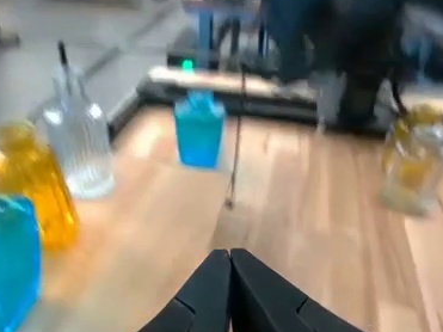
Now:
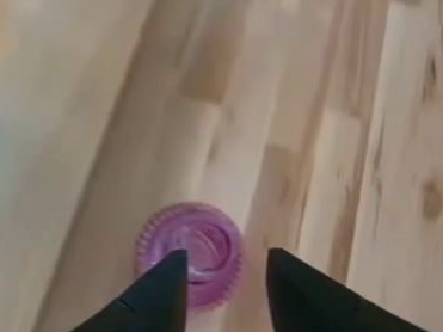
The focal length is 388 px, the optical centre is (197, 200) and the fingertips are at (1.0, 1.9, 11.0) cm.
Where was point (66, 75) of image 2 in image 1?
[152, 280]
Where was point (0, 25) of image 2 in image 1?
[103, 251]
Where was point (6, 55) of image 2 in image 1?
[106, 270]
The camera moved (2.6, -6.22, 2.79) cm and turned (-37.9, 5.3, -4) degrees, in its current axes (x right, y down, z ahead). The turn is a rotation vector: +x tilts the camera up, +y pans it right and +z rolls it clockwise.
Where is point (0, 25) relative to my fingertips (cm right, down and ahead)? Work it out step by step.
Same point in image 1: (103, 251)
Lens distortion: small
Without the rotation = (103, 251) rotated by (37.9, -5.3, 4) degrees = (51, -41)
Parallax in y = -41 − 25 = -66 px
Pixels from centre = -41 − 200 = -241 px
Depth = (focal length × move down − pixels from centre × move ahead) / parallax = (388 × (-6.22) − (-241) × 2.79) / (-66) = (-2413.36 − (-672.39)) / (-66) = -1740.97 / (-66) = 26.4 cm
Right of the camera = (x − centre x) × depth / focal length = (0 − 197) × 26.4 / 388 = -13.4 cm
Down from the camera = (y − centre y) × depth / focal length = (25 − 200) × 26.4 / 388 = -11.9 cm
From the fingertips = (right, down, depth) − fingertips = (-13.4, -11.9, 26.4) − (1.0, 1.9, 11.0) = (-14.4, -13.8, 15.4) cm
Between the fingers? no
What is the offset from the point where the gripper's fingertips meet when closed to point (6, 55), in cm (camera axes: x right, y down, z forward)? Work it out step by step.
Same point in image 1: (106, 270)
Lens distortion: small
Without the rotation = (106, 270) rotated by (37.9, -5.3, 4) degrees = (57, -15)
Parallax in y = -15 − 55 = -70 px
Pixels from centre = -15 − 200 = -215 px
Depth = (focal length × move down − pixels from centre × move ahead) / parallax = (388 × (-6.22) − (-215) × 2.79) / (-70) = (-2413.36 − (-599.85)) / (-70) = -1813.51 / (-70) = 25.9 cm
Right of the camera ≈ -12.9 cm
Down from the camera ≈ -9.8 cm
From the fingertips = (right, down, depth) − fingertips = (-12.9, -9.8, 25.9) − (1.0, 1.9, 11.0) = (-13.9, -11.7, 14.9) cm
Between the fingers? no
